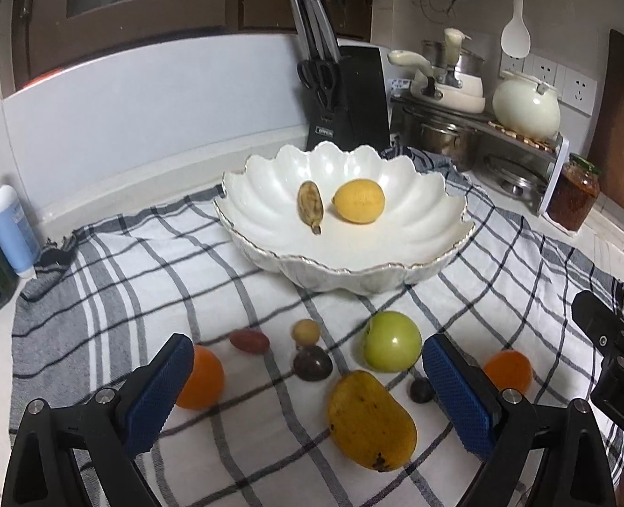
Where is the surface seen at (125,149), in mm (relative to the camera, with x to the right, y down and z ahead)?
(-282, -159, 350)

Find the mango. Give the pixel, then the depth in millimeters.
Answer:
(371,420), 152 millimeters

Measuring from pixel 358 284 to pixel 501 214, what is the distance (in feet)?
1.117

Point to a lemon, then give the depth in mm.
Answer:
(358,200), 329 mm

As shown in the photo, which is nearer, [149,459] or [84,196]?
[149,459]

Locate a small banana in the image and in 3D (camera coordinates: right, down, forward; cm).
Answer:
(310, 205), at (-0.1, -5.8, 34.7)

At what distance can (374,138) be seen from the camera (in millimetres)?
508

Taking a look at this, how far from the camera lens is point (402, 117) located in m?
0.578

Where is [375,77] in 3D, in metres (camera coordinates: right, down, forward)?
(0.111, -0.307, 0.426)

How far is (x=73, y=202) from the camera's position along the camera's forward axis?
1.057 ft

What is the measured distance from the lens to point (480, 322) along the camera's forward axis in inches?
9.86

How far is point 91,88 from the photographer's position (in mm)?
260

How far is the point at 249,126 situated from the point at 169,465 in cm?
50.0

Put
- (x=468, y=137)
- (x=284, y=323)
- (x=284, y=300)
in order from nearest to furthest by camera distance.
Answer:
(x=284, y=323), (x=284, y=300), (x=468, y=137)

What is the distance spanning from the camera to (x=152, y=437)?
0.063 m

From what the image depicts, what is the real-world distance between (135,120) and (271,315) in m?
0.349

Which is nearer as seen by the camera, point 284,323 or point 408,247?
point 284,323

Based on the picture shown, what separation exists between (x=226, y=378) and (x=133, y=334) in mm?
104

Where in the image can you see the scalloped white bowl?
(414, 265)

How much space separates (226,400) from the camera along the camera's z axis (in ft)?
0.617

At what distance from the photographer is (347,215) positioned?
0.343 meters
